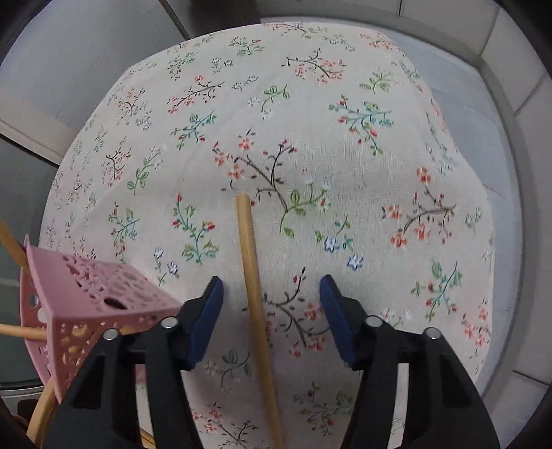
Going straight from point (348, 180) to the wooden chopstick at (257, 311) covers 0.097 m.
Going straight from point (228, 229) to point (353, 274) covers 0.083 m.
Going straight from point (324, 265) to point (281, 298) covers 0.033 m.
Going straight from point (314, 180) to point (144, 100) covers 0.221 m.
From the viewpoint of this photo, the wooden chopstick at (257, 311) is 0.121 m away.
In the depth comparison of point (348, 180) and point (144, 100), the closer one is point (348, 180).
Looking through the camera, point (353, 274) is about 0.117 m away.
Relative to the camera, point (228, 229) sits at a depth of 0.137 m.
